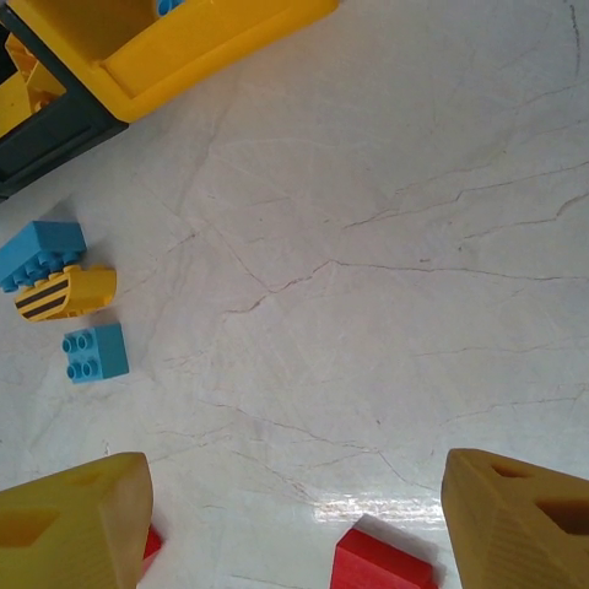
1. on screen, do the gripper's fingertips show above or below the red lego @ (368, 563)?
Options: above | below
above
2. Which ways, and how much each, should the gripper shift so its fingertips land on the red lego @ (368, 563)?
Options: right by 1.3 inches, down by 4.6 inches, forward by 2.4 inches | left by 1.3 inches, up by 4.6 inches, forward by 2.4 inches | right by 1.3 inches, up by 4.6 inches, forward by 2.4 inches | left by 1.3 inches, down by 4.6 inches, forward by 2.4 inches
right by 1.3 inches, down by 4.6 inches, forward by 2.4 inches
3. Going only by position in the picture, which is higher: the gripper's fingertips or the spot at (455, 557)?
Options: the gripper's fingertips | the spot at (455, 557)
the gripper's fingertips
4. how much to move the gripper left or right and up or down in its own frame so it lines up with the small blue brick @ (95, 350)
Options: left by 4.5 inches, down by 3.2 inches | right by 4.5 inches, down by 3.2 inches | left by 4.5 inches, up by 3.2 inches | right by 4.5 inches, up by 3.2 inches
left by 4.5 inches, down by 3.2 inches
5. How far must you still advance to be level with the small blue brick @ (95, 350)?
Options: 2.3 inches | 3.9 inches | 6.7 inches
6.7 inches
